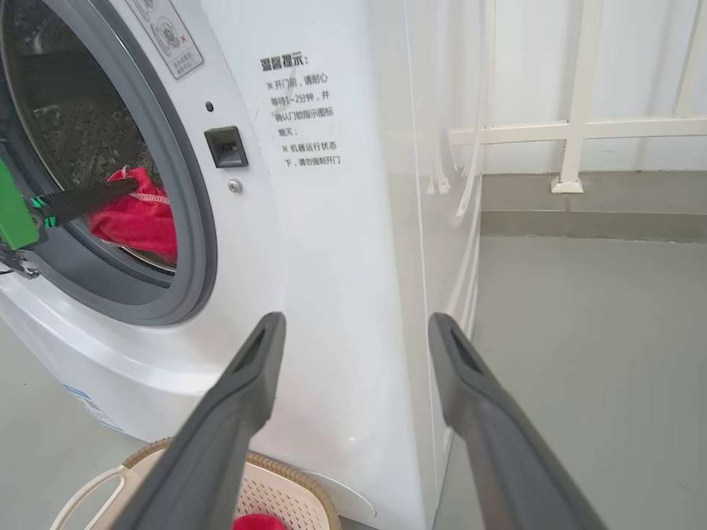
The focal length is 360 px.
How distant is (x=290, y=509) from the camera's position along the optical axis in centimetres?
37.7

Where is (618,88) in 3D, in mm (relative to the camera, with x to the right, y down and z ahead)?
(613, -409, 839)

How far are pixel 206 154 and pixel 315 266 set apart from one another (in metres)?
0.092

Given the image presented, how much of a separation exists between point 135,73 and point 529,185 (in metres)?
0.972

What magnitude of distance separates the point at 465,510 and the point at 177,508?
1.583ft

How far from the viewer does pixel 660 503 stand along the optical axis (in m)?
0.413

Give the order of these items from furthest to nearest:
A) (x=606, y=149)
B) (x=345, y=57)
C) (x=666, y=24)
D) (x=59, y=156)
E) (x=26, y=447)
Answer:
(x=606, y=149) → (x=666, y=24) → (x=26, y=447) → (x=59, y=156) → (x=345, y=57)

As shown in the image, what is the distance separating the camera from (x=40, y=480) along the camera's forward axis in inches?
21.74

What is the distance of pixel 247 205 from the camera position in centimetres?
21.6

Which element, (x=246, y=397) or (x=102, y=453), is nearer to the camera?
(x=246, y=397)

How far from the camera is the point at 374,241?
0.577 feet

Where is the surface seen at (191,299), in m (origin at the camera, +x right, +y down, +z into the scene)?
(-0.136, 0.029, 0.297)

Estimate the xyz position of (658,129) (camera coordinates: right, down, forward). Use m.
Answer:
(0.674, -0.299, 0.799)

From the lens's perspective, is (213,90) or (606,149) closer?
(213,90)

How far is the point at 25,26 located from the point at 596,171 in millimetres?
1197

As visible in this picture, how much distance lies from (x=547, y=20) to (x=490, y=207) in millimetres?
430

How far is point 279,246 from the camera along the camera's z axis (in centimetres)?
22.6

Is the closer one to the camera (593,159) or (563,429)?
(563,429)

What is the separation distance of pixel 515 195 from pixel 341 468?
820 mm

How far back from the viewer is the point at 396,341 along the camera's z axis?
0.692 feet

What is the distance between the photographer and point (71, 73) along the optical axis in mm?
418

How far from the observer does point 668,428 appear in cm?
48.7

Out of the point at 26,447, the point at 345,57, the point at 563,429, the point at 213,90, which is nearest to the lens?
the point at 345,57
